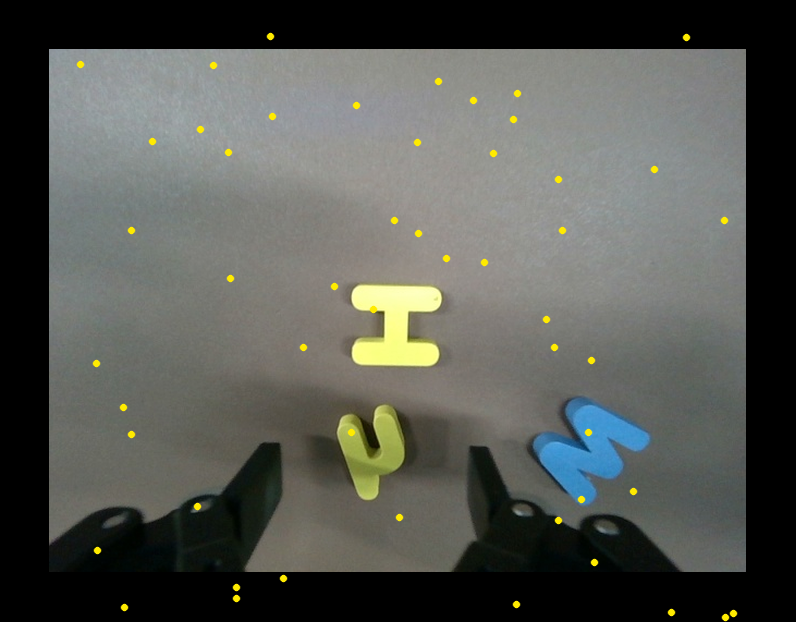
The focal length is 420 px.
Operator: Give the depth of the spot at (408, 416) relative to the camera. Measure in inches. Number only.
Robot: 7
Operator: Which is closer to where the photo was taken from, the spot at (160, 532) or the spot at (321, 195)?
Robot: spot at (160, 532)
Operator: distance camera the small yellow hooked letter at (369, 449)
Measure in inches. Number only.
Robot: 6
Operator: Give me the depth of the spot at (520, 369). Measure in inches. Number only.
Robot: 6
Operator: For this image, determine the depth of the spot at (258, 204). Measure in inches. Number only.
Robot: 6
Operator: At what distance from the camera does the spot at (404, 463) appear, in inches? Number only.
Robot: 7
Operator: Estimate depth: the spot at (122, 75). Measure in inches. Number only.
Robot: 6
